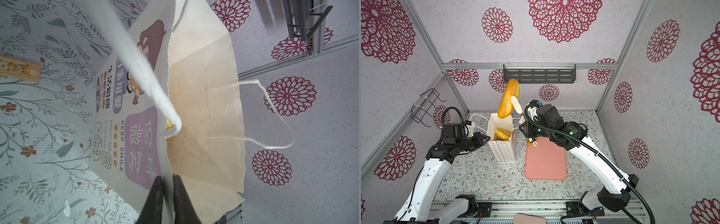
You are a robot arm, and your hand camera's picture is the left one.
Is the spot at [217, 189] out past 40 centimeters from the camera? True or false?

false

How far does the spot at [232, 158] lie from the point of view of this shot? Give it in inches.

7.0 inches

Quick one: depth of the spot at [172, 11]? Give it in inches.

3.9 inches

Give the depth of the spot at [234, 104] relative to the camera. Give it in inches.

7.4 inches

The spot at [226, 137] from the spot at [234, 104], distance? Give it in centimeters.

4.8 centimeters

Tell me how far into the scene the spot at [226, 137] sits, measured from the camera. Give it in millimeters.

189 millimeters

